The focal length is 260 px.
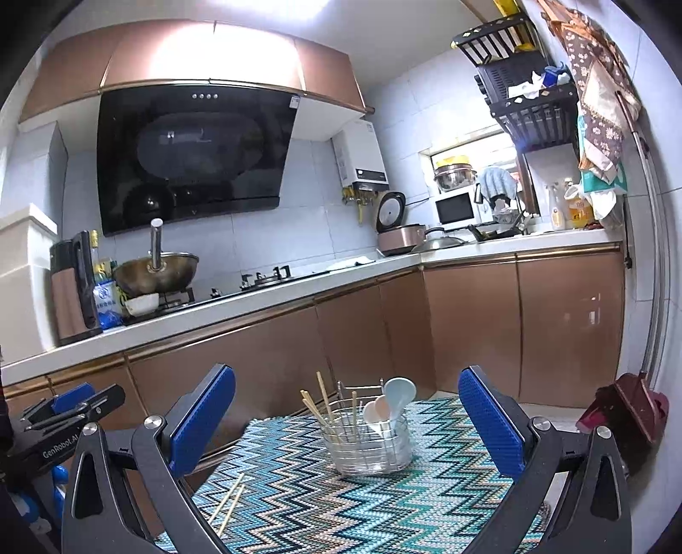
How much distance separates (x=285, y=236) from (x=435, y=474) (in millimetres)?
1282

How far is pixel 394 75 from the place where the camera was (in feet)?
4.873

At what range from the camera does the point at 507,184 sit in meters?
1.083

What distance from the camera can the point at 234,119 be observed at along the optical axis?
821 mm

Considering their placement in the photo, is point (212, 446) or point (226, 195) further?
point (226, 195)

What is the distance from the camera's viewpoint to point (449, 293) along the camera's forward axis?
3.632 feet

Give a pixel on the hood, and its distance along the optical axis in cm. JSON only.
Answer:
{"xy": [192, 157], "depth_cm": 77.6}

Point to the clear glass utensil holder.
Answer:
(368,447)

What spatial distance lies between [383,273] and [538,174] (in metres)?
1.086

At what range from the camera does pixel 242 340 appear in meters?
0.642

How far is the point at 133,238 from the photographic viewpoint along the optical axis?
2.813ft

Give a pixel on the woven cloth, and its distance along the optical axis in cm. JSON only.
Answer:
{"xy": [383, 503], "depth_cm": 31.5}

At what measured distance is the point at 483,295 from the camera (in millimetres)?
985

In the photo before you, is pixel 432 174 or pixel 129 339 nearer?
pixel 129 339

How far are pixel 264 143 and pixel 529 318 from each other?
4.354ft

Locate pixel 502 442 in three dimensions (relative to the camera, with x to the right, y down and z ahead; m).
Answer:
(0.055, 0.054, 0.070)

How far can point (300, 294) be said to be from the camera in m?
0.756

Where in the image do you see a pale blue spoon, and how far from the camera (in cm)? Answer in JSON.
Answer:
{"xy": [400, 394], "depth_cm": 38.1}

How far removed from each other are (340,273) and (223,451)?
0.656 meters

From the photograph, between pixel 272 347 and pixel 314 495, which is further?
pixel 272 347

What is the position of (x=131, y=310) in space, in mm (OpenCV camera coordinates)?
(-590, 56, 539)
